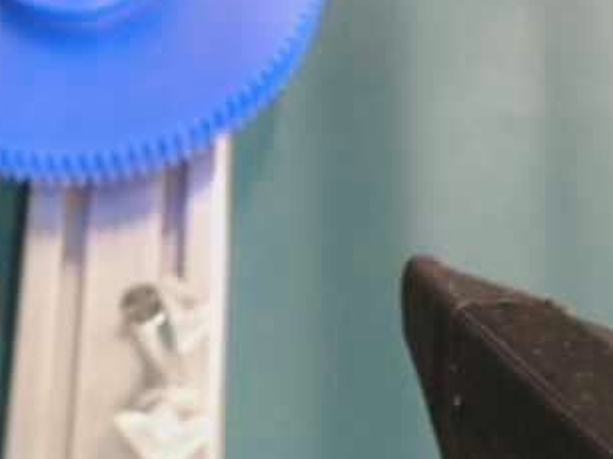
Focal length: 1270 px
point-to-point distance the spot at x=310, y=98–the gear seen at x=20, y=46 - 10.1 centimeters
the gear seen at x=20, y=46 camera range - 38.7 centimeters
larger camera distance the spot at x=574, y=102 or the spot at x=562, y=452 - the spot at x=574, y=102
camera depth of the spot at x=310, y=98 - 43.3 centimeters
